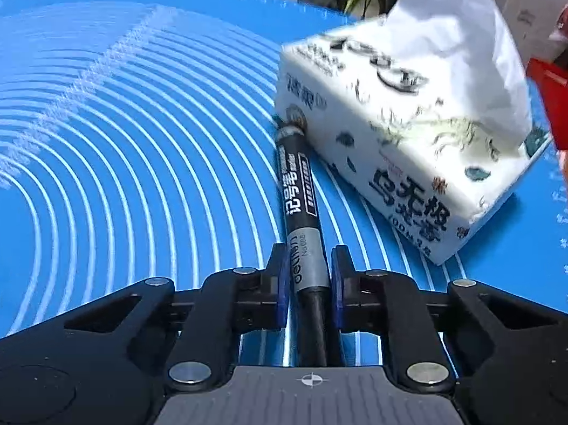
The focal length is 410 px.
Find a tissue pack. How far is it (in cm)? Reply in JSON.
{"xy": [384, 124], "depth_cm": 17.4}
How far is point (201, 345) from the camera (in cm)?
6.4
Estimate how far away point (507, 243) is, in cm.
20.6
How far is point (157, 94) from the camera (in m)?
0.25
